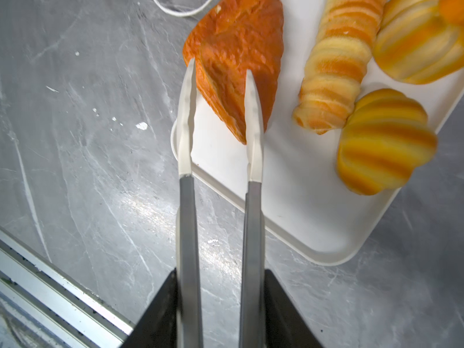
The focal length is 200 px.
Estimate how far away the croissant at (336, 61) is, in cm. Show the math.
True size ≈ 5.2 cm
Edge pixels: (311, 53), (366, 71)
Size in the image = √((366 - 311)² + (71 - 53)²) = 58 px
Depth = focal length × true size / size in the image = 200 × 5.2 / 58 = 17.9 cm
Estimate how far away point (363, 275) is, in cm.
20.1
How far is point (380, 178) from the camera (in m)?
0.167
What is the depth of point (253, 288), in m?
0.080
